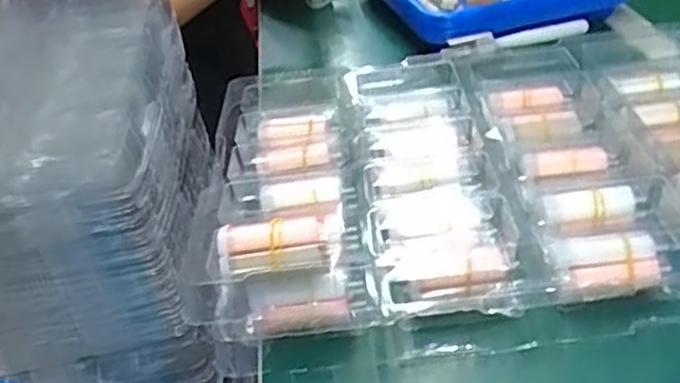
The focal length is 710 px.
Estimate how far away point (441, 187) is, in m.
0.518
